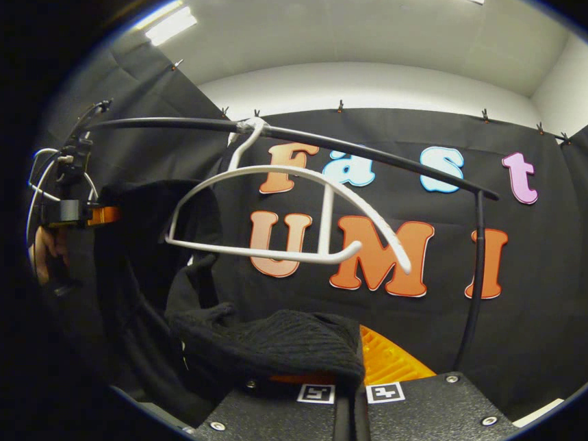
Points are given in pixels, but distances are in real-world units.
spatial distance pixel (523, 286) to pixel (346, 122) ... 119.1 cm.
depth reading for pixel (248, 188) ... 115.4 cm.
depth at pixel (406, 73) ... 119.9 cm.
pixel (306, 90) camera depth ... 129.5 cm.
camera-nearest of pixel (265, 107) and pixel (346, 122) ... Pixel (346, 122).
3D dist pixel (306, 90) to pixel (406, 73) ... 83.2 cm.
